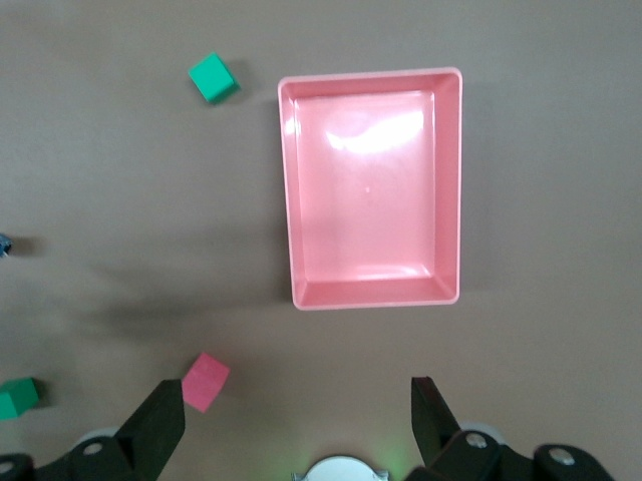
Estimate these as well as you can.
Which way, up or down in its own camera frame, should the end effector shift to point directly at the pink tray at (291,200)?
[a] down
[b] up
b
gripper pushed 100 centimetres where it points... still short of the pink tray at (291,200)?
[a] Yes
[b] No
b
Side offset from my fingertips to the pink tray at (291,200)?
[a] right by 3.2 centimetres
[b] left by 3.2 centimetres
b
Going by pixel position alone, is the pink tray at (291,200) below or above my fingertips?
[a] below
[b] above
b
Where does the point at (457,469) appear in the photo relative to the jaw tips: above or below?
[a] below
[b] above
a
